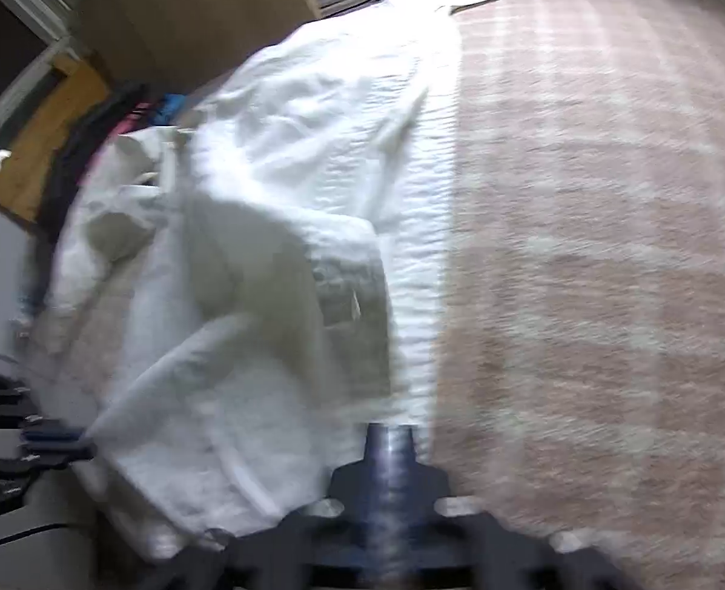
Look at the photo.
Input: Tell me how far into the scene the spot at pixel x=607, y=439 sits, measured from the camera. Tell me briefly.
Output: Along the camera's viewing axis, the spot at pixel x=607, y=439 is 10.2 centimeters out.
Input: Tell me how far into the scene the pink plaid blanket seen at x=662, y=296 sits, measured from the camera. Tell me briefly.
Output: Along the camera's viewing axis, the pink plaid blanket seen at x=662, y=296 is 11.4 centimeters out.
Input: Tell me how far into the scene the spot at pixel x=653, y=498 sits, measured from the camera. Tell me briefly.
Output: Along the camera's viewing axis, the spot at pixel x=653, y=498 is 8.3 centimeters out.
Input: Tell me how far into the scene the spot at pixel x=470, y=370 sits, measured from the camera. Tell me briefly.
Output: Along the camera's viewing axis, the spot at pixel x=470, y=370 is 13.8 centimeters out.
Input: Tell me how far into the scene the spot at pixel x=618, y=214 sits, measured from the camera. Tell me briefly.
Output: Along the camera's viewing axis, the spot at pixel x=618, y=214 is 13.8 centimeters out.
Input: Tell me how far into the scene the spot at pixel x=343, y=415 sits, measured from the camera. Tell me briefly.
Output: Along the camera's viewing axis, the spot at pixel x=343, y=415 is 15.1 centimeters out.
